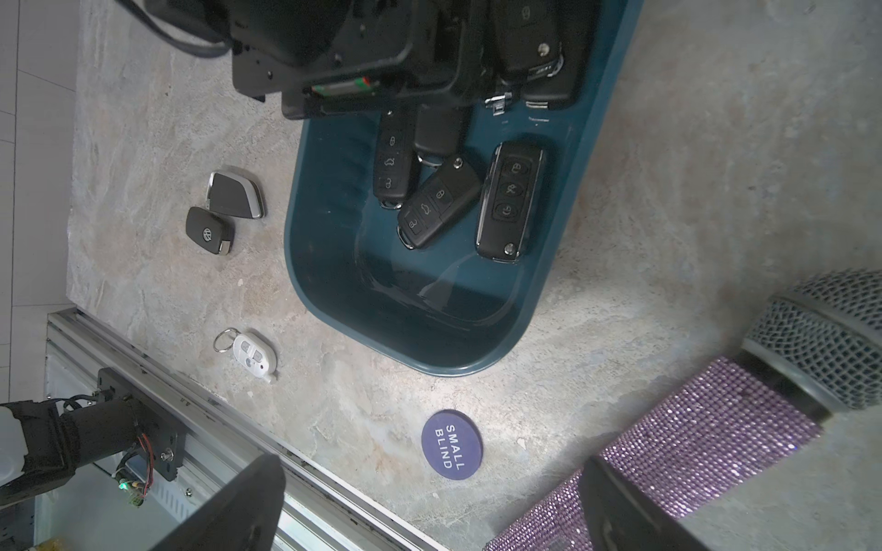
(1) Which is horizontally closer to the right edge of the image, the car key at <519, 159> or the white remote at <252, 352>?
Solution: the car key
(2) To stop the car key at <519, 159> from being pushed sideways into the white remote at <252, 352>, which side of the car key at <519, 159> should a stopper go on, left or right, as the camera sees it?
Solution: left
